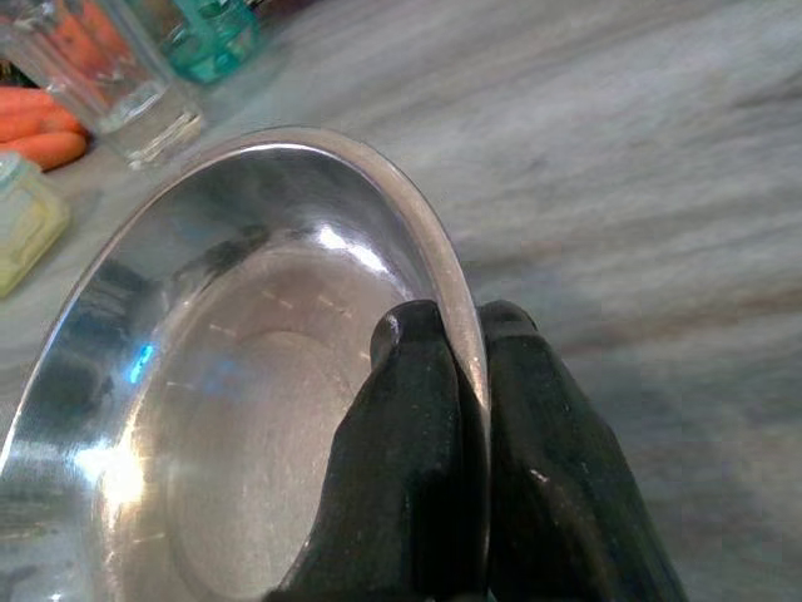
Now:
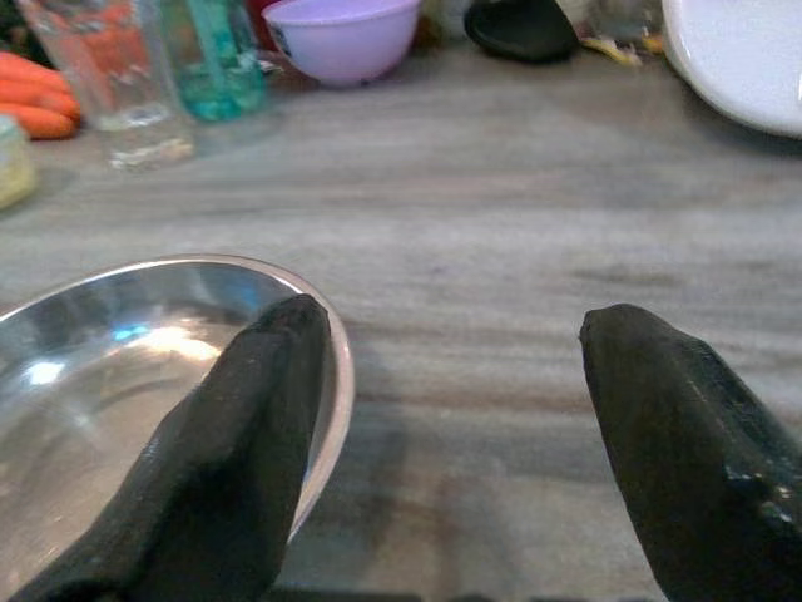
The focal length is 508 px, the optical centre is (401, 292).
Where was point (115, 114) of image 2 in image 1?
[112, 111]
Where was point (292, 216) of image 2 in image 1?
hidden
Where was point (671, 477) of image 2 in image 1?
on the gripper
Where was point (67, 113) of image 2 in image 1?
[73, 129]
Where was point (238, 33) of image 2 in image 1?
out of view
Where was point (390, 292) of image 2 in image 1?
[485, 212]
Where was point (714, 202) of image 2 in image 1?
out of view
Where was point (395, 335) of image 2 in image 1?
[512, 266]
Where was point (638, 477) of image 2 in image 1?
on the gripper
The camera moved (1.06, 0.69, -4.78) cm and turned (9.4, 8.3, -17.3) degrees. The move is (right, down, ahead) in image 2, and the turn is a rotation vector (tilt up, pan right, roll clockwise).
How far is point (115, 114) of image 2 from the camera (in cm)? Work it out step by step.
Match in image 1: (112, 111)
Lens distortion: small
Without the rotation = (112, 111) rotated by (-9.4, -8.3, 17.3) degrees = (87, 98)
Disparity in x = 87 - 115 = -28 px
Pixels from centre = 87 - 401 = -314 px
Depth = (focal length * move right - pixels from centre * move ahead) / disparity = (508 * 1.06 - (-314) * (-4.78)) / (-28) = (538.48 - 1500.92) / (-28) = -962.44 / (-28) = 34.4 cm
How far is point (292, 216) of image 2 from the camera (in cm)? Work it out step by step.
Match in image 1: hidden, so can't triangulate
Depth by eye ≈ 28.2 cm
